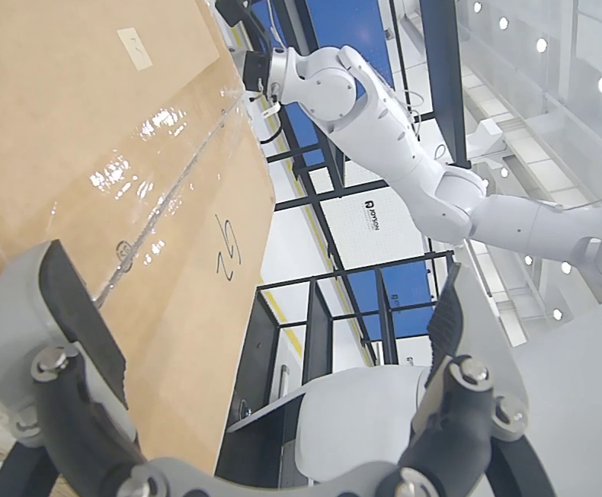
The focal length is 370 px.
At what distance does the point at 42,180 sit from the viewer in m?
0.113

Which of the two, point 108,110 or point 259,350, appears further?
point 259,350

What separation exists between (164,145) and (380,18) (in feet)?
10.042

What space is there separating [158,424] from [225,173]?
177 millimetres

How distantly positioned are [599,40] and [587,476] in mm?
5133

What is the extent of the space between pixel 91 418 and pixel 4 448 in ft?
0.298

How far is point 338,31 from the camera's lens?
276.3cm

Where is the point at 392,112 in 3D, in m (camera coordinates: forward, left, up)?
(0.556, -0.137, 0.204)

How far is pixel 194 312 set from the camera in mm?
193

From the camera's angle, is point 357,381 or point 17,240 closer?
point 17,240

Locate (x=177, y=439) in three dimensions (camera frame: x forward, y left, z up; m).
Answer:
(0.157, 0.055, -0.086)

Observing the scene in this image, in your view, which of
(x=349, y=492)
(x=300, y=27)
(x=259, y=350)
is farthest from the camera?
(x=259, y=350)

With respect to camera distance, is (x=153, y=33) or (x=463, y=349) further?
(x=153, y=33)

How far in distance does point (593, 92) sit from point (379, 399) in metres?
5.056

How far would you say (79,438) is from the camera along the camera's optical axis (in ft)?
0.217

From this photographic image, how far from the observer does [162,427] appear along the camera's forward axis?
0.492 feet

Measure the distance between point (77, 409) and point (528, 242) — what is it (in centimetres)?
66.0

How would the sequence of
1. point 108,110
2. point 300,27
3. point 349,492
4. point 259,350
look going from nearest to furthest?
point 349,492
point 108,110
point 300,27
point 259,350

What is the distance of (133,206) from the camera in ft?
0.516

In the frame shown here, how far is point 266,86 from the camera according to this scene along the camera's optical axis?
1.751 feet

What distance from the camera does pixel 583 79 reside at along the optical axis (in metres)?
4.094

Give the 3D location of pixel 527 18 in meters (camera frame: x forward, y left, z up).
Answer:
(4.496, -2.782, 2.813)

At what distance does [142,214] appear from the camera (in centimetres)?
16.3
